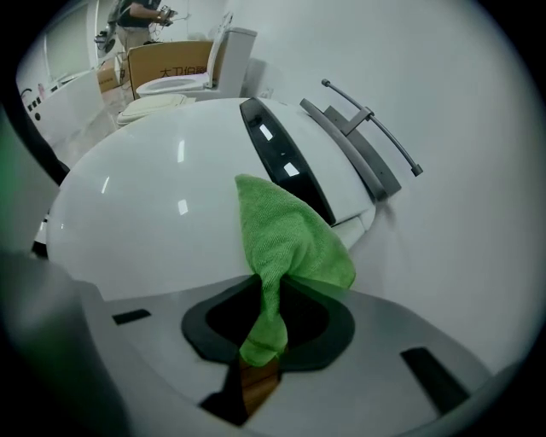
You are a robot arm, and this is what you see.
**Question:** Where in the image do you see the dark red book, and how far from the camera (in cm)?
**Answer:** There isn't a dark red book in this view.

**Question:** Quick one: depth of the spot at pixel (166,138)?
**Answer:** 15.1cm or so.

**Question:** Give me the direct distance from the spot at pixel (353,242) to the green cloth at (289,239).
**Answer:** Approximately 10.0cm.

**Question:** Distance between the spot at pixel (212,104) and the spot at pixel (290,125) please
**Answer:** About 18.8cm apart.

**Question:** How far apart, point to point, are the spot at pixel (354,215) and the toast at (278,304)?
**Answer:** I don't see any toast in this image.

